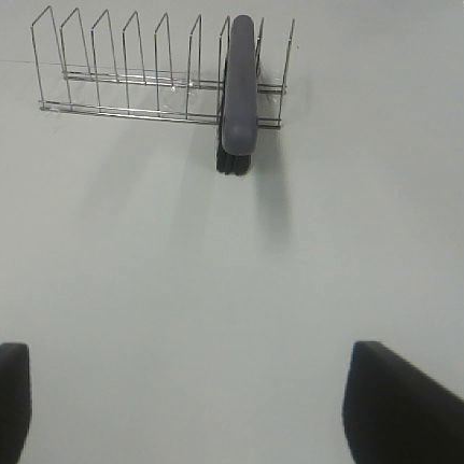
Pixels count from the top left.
> Could you tell me the side and height adjustment to line the gripper up with the brush? (in centimeters) Digits only. Count right and down as positive.
(+4.7, -2.1)
> Does the TCP fall short of the brush after 20 centimeters along its heading?
Yep.
